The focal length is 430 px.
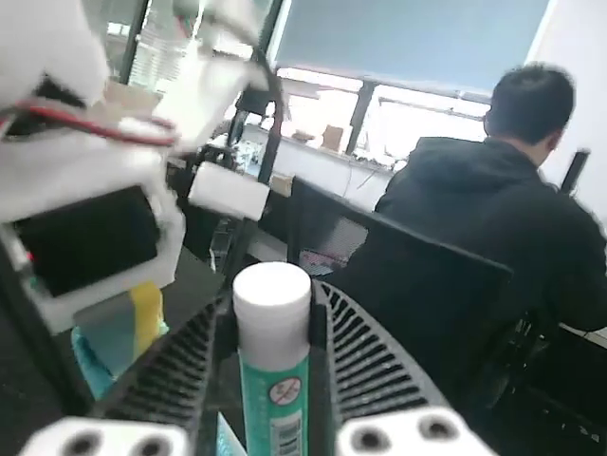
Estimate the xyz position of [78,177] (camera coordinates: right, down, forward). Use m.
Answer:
(-0.054, -0.011, 0.105)

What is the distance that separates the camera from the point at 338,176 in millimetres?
2922

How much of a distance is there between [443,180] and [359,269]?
241 mm

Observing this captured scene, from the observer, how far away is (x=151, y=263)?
0.407ft

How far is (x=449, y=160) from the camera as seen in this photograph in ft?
2.726

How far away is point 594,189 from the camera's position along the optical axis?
1960mm

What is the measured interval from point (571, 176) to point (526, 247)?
107.4 centimetres

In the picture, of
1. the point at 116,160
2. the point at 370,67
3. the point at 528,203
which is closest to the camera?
the point at 116,160

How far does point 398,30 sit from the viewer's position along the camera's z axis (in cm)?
280.1

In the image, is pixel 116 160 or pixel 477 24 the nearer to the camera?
pixel 116 160

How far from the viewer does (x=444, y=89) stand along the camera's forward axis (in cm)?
258.6

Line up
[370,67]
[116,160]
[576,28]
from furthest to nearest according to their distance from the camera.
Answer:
[370,67] → [576,28] → [116,160]

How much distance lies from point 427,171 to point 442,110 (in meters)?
1.935

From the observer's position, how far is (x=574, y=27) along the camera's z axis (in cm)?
206.8

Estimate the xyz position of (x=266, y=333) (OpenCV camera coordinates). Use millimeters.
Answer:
(-8, 30, 118)

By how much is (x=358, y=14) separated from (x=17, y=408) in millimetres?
3184

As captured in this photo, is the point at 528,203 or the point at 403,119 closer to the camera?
the point at 528,203

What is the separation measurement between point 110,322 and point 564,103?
37.32 inches

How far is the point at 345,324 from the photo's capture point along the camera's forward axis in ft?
0.348

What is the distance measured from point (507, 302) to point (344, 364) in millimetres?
729

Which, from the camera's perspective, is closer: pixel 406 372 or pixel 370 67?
pixel 406 372

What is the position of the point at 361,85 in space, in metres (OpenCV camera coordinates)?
(0.444, -0.949, 2.997)

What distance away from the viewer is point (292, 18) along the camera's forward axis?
11.241ft
